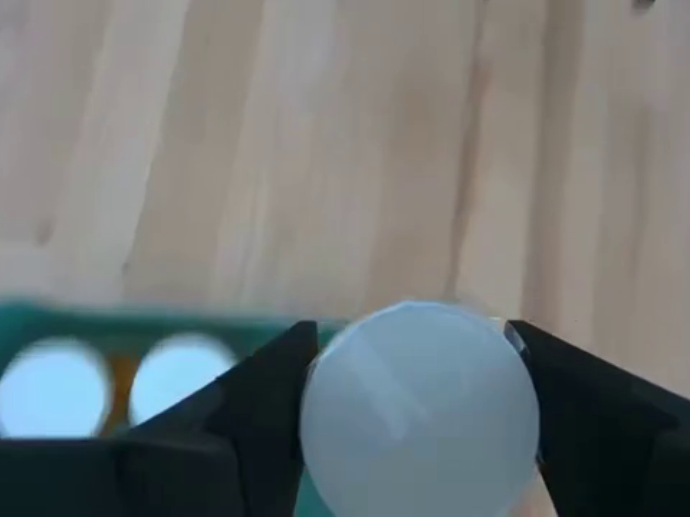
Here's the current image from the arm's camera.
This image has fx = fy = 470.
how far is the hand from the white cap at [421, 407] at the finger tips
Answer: ~0.025 m
